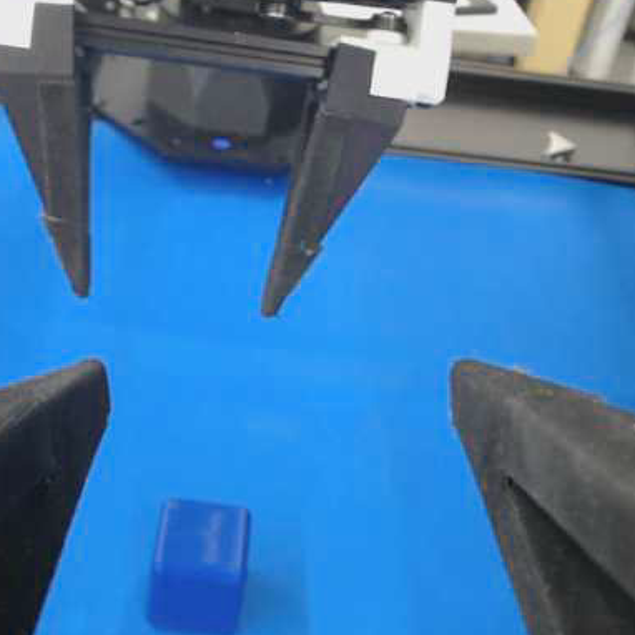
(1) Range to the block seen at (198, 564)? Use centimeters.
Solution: Roughly 42.8 cm.
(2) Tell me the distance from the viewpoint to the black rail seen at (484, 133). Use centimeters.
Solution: About 86.2 cm from the camera.
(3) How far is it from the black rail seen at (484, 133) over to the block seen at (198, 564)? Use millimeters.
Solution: That's roughly 537 mm.
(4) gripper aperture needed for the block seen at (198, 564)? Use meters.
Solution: I'd put it at 0.037 m.
